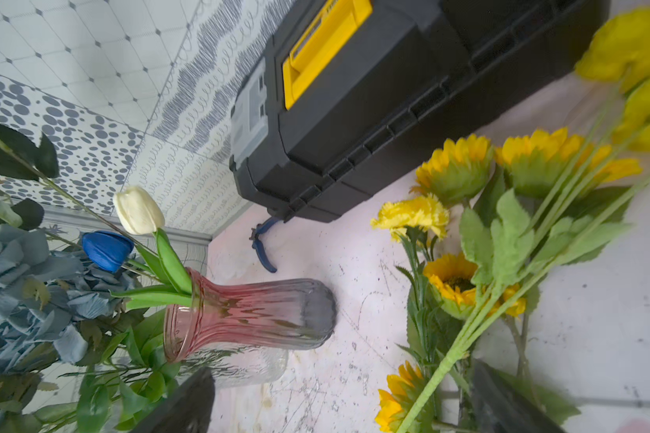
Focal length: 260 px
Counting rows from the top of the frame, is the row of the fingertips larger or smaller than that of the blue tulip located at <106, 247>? larger
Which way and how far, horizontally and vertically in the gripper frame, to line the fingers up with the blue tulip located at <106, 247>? 9.5 inches to the left; 1.9 inches down
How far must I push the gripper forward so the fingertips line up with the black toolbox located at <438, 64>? 7.9 inches
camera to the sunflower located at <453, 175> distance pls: 10.1 inches
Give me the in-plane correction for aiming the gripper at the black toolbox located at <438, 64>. 3.3 inches to the right; 4.2 inches up
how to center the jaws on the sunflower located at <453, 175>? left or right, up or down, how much 4.3 inches to the right; 0.7 inches up
